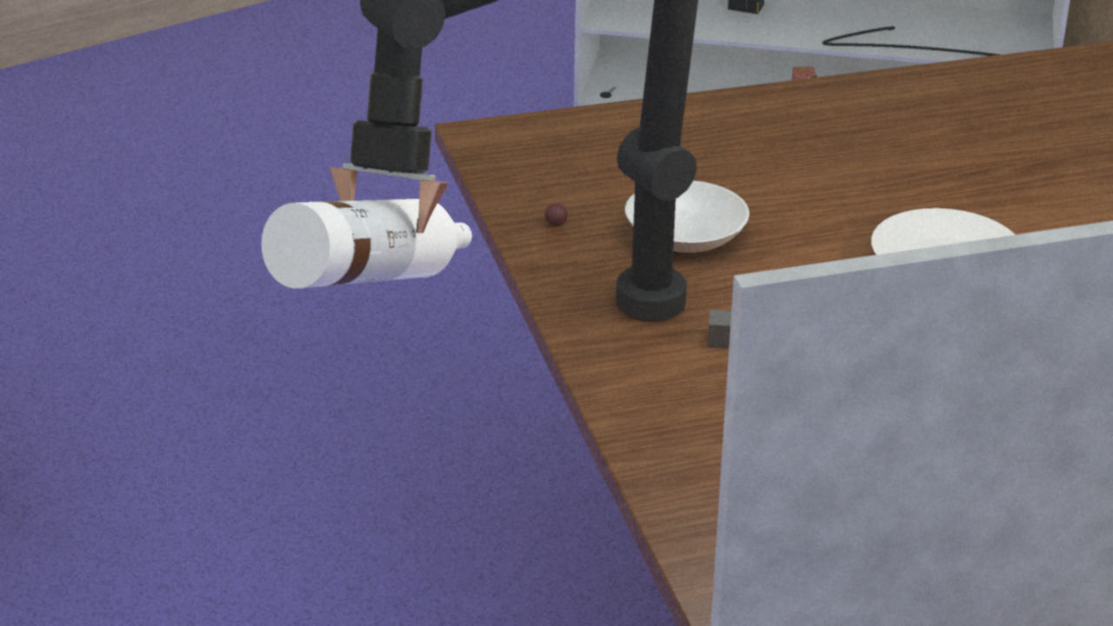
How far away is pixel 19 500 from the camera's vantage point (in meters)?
3.252

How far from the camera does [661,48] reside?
237.1cm

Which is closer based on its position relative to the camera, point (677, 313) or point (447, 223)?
point (447, 223)

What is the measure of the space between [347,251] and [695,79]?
2072mm

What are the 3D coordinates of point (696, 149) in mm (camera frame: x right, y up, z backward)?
(195, 228, -2913)

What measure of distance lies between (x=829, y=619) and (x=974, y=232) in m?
0.871

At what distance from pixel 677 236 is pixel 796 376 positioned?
2.971ft

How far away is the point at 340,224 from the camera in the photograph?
2154 mm

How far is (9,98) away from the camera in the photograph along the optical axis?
14.412 feet

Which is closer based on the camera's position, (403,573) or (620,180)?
(620,180)

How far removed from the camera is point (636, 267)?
2529mm

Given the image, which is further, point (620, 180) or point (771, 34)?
point (771, 34)

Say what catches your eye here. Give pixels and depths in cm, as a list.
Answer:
- cube (719, 329): 248.0 cm

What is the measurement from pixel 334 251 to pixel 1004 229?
975 mm

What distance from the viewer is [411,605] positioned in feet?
10.021

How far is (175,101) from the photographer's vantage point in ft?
14.406

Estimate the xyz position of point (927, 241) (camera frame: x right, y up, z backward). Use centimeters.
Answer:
(47.8, 9.2, -270.2)

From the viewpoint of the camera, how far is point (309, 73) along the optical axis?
450.7cm
